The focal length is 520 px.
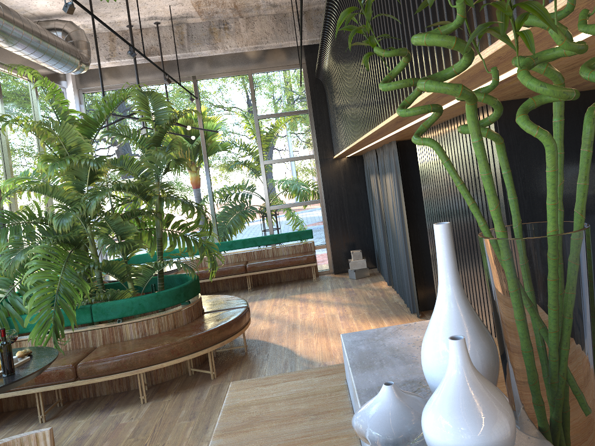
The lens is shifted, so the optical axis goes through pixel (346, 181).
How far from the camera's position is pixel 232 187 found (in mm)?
9154

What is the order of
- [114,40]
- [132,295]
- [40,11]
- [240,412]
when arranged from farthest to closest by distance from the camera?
1. [114,40]
2. [40,11]
3. [132,295]
4. [240,412]

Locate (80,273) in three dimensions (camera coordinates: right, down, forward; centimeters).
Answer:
(-309, 107, 600)

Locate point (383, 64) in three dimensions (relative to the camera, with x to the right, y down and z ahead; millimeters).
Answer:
(249, -804, 3542)

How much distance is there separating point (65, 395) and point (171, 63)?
5.85m

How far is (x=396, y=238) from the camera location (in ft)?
21.3

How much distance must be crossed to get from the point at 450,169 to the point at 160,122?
5052 millimetres

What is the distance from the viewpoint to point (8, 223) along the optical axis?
5029 millimetres

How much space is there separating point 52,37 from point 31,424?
4.13m

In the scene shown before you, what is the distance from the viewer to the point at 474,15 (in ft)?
5.72

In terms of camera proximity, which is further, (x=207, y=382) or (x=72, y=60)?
(x=72, y=60)

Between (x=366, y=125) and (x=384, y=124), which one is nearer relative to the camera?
(x=384, y=124)

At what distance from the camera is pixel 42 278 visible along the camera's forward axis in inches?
177

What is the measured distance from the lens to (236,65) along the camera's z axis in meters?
9.05

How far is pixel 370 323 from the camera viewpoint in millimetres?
5869

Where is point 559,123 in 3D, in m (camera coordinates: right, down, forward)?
(0.42, -0.12, 1.02)

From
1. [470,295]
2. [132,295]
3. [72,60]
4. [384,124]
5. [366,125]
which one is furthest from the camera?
[72,60]

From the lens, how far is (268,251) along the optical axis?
29.6 feet

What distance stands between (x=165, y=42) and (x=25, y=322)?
16.9 feet

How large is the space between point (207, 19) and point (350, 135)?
11.9ft

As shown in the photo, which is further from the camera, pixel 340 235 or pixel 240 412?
pixel 340 235

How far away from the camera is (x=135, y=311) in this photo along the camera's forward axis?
4.81m

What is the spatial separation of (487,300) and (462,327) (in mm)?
2744
